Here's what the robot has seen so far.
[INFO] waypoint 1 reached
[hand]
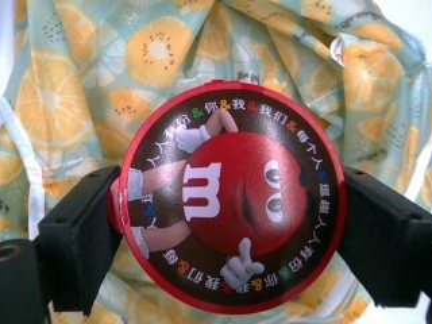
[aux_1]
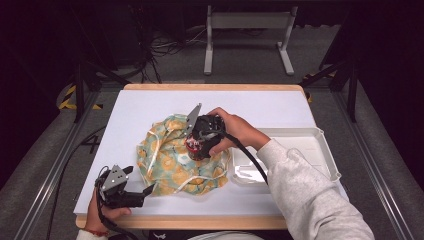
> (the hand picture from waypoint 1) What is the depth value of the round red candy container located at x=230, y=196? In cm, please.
8.3 centimeters.
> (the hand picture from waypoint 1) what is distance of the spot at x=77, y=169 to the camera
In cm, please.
14.3 centimeters.
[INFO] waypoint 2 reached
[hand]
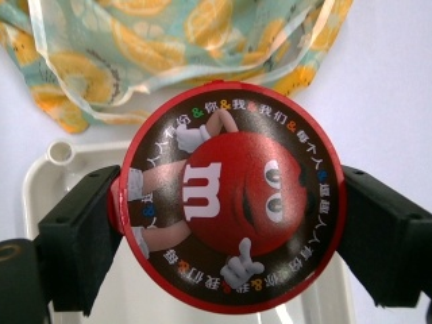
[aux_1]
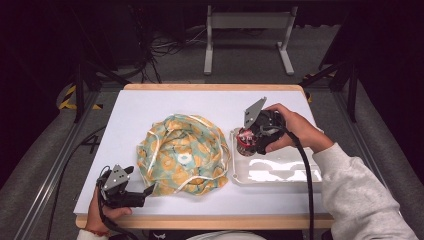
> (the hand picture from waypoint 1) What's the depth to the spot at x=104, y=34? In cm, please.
18.1 centimeters.
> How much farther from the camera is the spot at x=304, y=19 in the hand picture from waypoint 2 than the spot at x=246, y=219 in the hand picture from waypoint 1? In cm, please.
15.6 centimeters.
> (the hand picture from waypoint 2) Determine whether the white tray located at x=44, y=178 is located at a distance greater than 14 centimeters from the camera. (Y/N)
Y.
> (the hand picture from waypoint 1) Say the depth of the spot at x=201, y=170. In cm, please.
8.2 centimeters.
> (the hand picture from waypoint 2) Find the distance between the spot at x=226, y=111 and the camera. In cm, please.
8.2 centimeters.
